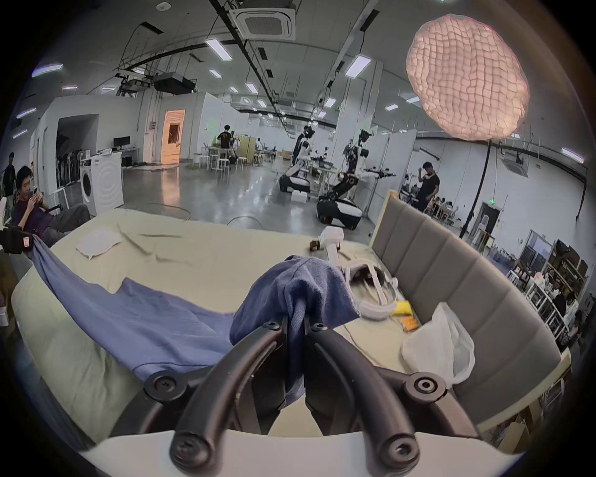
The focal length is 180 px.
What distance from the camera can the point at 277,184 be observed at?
4.407 m

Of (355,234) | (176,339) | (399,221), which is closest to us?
(176,339)

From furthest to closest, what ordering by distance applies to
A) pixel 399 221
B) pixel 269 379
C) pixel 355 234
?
pixel 355 234 → pixel 399 221 → pixel 269 379

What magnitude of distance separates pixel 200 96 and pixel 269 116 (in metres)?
2.831

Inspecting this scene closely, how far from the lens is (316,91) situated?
5.317m

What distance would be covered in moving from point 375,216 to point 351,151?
1.292m

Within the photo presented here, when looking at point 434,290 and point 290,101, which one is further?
point 290,101

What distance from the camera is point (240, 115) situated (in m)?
5.827

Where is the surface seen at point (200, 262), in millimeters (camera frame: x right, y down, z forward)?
(-392, 96, 637)

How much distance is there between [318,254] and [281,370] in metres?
0.816

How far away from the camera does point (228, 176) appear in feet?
14.457

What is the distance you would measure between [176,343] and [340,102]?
7.403 metres

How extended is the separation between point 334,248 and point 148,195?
11.215 feet

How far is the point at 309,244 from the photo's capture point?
90.6 cm

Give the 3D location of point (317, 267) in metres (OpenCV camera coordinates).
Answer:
(0.013, 0.020, 0.119)

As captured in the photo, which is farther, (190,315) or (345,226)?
(345,226)

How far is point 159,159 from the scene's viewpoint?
5.126 m

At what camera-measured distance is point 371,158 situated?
336.0 cm

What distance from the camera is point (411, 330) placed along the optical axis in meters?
0.507

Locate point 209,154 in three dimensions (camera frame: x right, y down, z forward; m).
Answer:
(-3.128, -2.965, 5.239)

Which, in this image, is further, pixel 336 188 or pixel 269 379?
pixel 336 188

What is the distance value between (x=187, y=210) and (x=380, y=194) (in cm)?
316.6

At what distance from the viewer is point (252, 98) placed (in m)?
5.511
